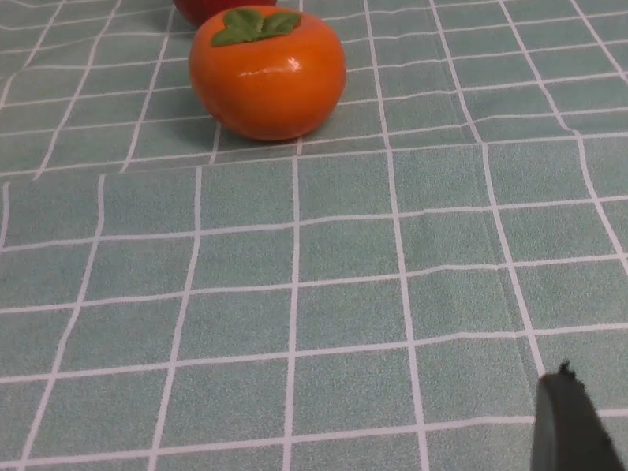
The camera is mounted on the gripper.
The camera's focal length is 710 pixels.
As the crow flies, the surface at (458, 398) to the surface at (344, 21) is 0.34 metres.
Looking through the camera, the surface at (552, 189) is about 0.34 metres away.
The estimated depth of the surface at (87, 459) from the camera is 0.26 metres.
